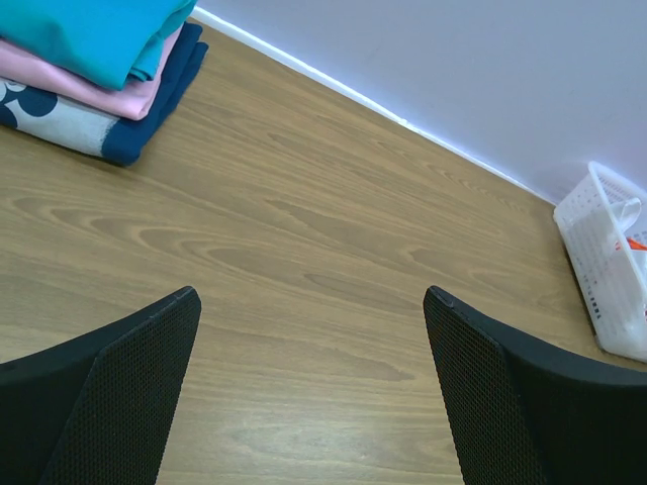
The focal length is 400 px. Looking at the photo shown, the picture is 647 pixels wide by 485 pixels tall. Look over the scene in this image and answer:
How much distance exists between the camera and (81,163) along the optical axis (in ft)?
1.068

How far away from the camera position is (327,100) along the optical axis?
0.543m

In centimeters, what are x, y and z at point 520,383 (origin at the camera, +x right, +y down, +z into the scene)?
(3.8, 2.6, 7.6)

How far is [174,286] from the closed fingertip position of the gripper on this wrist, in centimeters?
20.6

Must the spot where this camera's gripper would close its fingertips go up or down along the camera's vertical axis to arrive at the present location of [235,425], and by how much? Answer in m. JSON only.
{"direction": "down", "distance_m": 0.115}

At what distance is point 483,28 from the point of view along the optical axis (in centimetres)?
51.0

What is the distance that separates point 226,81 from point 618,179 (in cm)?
69.8

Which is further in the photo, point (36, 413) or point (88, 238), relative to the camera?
point (88, 238)

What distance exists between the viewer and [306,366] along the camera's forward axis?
345mm

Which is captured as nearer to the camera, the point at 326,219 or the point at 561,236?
the point at 326,219

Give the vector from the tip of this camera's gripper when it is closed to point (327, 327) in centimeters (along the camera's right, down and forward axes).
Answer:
(0.7, 5.7, 22.5)

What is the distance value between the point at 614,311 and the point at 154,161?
658mm

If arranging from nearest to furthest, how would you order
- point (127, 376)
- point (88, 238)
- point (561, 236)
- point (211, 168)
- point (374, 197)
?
1. point (127, 376)
2. point (88, 238)
3. point (211, 168)
4. point (374, 197)
5. point (561, 236)

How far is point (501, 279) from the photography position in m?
0.561

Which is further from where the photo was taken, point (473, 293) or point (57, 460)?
point (473, 293)

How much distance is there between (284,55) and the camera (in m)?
0.544

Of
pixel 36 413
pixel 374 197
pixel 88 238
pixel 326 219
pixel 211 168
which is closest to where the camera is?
pixel 36 413

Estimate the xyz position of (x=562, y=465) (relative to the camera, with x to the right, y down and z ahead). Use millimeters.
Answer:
(39, 36, 65)

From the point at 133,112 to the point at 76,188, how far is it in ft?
0.250

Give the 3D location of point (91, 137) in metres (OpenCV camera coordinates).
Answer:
(-0.186, -0.087, 0.311)

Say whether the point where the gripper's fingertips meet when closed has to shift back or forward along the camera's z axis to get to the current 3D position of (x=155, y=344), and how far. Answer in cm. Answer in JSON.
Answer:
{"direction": "back", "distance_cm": 3.8}

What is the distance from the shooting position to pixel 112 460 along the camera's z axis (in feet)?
0.296

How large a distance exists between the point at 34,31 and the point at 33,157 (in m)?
0.091

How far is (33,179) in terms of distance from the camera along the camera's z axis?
300 mm

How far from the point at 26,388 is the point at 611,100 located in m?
0.752

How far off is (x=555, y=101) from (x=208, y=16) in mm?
513

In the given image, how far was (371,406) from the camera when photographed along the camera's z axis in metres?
0.360
